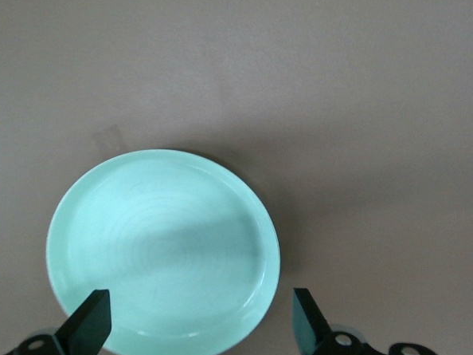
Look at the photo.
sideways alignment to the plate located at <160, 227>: left 0.039 m
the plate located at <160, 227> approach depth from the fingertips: 0.092 m
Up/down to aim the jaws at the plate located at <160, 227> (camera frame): up
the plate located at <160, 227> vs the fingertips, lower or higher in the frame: higher
